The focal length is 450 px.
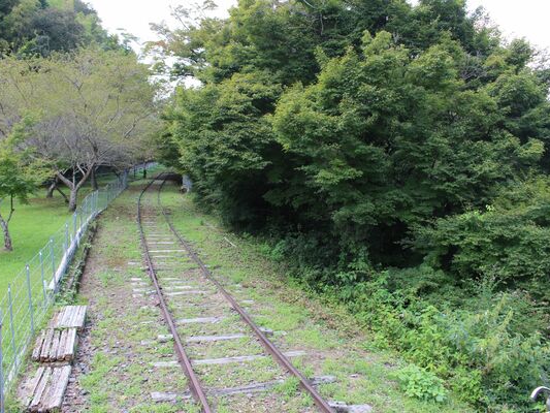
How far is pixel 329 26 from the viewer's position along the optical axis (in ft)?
48.3

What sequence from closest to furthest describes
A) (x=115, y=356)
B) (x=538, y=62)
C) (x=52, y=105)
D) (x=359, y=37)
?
(x=115, y=356), (x=359, y=37), (x=538, y=62), (x=52, y=105)

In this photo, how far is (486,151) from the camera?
40.2ft

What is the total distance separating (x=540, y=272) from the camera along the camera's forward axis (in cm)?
982

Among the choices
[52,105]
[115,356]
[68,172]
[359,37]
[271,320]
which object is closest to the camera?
[115,356]

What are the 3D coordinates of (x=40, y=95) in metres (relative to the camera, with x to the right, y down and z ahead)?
(-12.82, -6.07, 24.29)

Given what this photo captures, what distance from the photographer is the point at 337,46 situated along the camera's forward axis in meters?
14.1

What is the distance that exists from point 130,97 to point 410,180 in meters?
20.3

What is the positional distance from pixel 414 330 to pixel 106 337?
219 inches

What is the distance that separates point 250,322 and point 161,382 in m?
2.53

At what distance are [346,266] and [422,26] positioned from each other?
26.5 feet

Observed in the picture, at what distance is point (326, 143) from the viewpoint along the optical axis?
436 inches

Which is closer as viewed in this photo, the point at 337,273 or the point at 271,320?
the point at 271,320

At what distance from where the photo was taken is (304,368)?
22.5ft

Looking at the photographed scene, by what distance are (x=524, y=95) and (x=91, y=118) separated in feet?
68.1

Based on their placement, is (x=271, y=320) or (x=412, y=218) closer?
(x=271, y=320)

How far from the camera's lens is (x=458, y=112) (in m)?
13.3

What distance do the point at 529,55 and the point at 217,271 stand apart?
1313 cm

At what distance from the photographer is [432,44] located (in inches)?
560

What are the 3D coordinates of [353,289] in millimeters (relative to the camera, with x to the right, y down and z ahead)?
(1965, 2082, 11242)

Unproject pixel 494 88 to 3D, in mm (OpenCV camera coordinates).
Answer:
(6832, -3673, 14011)

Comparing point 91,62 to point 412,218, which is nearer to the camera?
point 412,218

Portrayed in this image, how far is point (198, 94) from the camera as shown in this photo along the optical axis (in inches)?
572
